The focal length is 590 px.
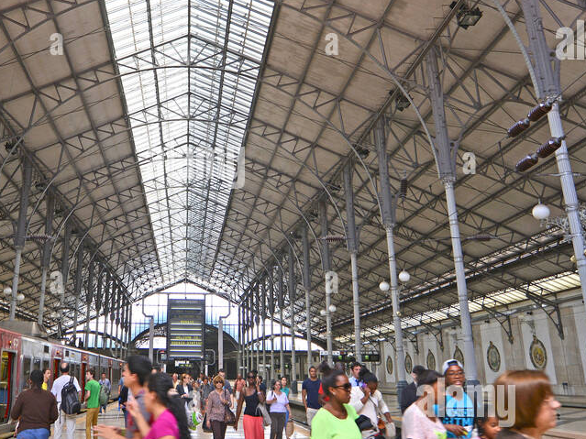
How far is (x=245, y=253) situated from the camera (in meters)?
55.0

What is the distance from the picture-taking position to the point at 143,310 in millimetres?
71794

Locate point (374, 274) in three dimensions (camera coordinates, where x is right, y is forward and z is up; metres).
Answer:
(5.69, 44.92, -4.01)

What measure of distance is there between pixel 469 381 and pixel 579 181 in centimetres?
1284

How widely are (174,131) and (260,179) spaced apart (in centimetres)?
609

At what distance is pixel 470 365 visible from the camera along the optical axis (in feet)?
53.4

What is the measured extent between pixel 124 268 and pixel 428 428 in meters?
58.1

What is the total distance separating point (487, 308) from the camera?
3980cm

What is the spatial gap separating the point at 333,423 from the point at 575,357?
33.5 meters

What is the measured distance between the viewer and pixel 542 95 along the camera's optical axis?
42.4ft

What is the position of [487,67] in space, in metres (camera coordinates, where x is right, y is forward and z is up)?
(5.99, 19.84, 4.84)

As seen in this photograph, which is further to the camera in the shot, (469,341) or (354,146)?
(354,146)

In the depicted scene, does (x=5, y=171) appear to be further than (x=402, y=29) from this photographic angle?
Yes

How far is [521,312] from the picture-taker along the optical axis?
3793cm

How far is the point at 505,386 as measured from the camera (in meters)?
2.90

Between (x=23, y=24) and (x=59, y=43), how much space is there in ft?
4.31

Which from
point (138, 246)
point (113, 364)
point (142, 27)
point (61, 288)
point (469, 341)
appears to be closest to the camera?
point (469, 341)

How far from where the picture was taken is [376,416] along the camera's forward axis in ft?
30.4

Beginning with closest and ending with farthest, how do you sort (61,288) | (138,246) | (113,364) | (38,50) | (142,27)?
(38,50)
(142,27)
(61,288)
(113,364)
(138,246)

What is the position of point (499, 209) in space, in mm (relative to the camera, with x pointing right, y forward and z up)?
(9206, 28980, 492)

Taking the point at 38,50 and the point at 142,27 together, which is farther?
the point at 142,27

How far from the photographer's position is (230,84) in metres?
28.2

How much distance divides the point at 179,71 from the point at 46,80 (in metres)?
7.97
